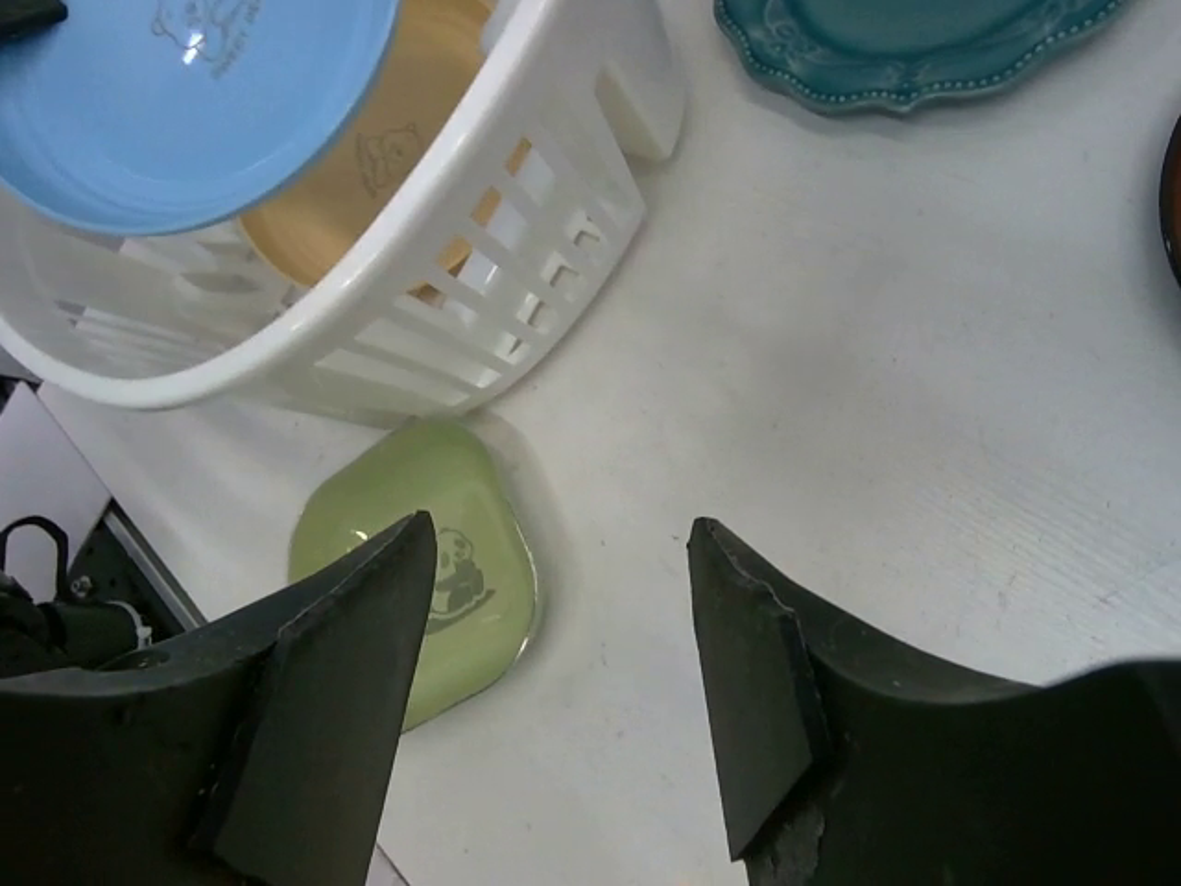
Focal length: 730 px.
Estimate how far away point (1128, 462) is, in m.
0.271
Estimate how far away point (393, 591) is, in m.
0.118
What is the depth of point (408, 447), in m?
0.389
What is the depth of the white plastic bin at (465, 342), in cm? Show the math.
Actual size: about 31.6 cm
Edge pixels: (42, 375), (678, 130)
Size in the image = sqrt((678 - 42)^2 + (375 - 130)^2) = 682 px
Distance from the camera = focal length * actual size / size in the image = 730 * 31.6 / 682 = 33.8 cm
